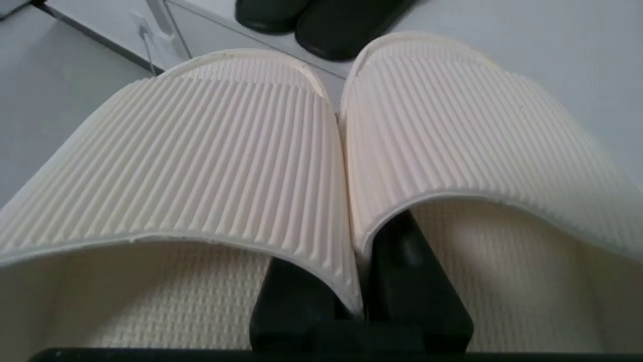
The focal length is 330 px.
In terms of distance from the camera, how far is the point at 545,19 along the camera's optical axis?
1.140 ft

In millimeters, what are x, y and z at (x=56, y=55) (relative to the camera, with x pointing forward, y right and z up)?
(1502, -1220, 572)

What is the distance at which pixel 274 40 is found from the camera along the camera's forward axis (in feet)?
1.15

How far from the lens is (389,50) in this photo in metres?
0.16

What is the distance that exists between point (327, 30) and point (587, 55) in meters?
0.26

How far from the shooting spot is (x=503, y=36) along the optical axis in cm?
33.1

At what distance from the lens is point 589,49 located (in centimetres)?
32.6

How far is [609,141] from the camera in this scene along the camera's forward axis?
27.0 centimetres

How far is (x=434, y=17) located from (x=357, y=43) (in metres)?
0.10

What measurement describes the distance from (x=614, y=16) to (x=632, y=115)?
148mm

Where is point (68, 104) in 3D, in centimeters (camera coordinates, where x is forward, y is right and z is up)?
(138.5, -107.4, 32.1)

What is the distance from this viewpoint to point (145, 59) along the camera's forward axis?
148.2 cm

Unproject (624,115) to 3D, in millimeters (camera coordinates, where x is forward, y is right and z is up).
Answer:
(284, 269, 56)

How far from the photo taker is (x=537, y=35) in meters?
0.33

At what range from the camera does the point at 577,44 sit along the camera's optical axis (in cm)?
32.9

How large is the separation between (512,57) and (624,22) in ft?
0.50

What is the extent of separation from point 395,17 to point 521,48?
5.13 inches
